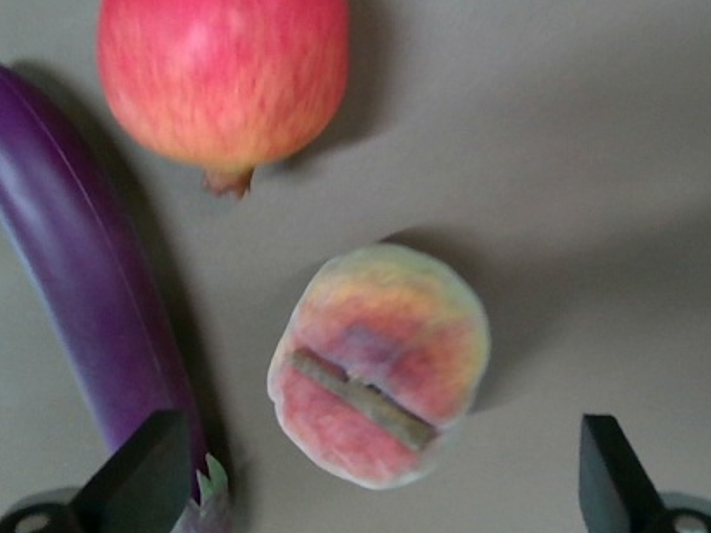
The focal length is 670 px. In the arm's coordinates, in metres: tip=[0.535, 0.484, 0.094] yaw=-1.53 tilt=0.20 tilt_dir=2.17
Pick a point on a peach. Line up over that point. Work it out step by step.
Peach: pixel (378, 366)
Where the gripper would land: (416, 360)
Offset right in the image ~ -0.012 m
Offset up in the image ~ -0.005 m
Image right, in the arm's axes = (cos(yaw), sin(yaw)) = (cos(-1.53), sin(-1.53)) = (0.041, -0.999)
Image up, in the arm's axes = (-sin(yaw), cos(yaw)) = (0.999, 0.041)
Move = offset right * image right + offset up * image up = -0.012 * (0.041, -0.999) + (-0.005) * (0.999, 0.041) = (-0.005, 0.012) m
Goal = tip + move = (0.535, 0.484) + (-0.005, 0.012) = (0.530, 0.496) m
Length of the move = sqrt((-0.005)**2 + 0.012**2) = 0.013 m
Already lined up (within 0.02 m)? 0.013 < 0.02, so yes
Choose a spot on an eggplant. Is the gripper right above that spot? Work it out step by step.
Eggplant: pixel (78, 256)
Where the gripper would land: (416, 360)
Offset right in the image ~ -0.126 m
Offset up in the image ~ 0.019 m
Image right, in the arm's axes = (cos(yaw), sin(yaw)) = (cos(-1.53), sin(-1.53)) = (0.041, -0.999)
Image up, in the arm's axes = (-sin(yaw), cos(yaw)) = (0.999, 0.041)
Move = offset right * image right + offset up * image up = -0.126 * (0.041, -0.999) + 0.019 * (0.999, 0.041) = (0.014, 0.127) m
Goal = tip + move = (0.535, 0.484) + (0.014, 0.127) = (0.549, 0.611) m
Length of the move = sqrt(0.014**2 + 0.127**2) = 0.128 m
Lined up (within 0.02 m)? 0.128 >= 0.02, so no
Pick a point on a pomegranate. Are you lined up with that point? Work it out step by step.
Pomegranate: pixel (223, 49)
Where the gripper would land: (416, 360)
Offset right in the image ~ -0.049 m
Offset up in the image ~ 0.091 m
Image right, in the arm's axes = (cos(yaw), sin(yaw)) = (cos(-1.53), sin(-1.53)) = (0.041, -0.999)
Image up, in the arm's axes = (-sin(yaw), cos(yaw)) = (0.999, 0.041)
Move = offset right * image right + offset up * image up = -0.049 * (0.041, -0.999) + 0.091 * (0.999, 0.041) = (0.089, 0.053) m
Goal = tip + move = (0.535, 0.484) + (0.089, 0.053) = (0.624, 0.537) m
Length of the move = sqrt(0.089**2 + 0.053**2) = 0.104 m
Lined up (within 0.02 m)? 0.104 >= 0.02, so no
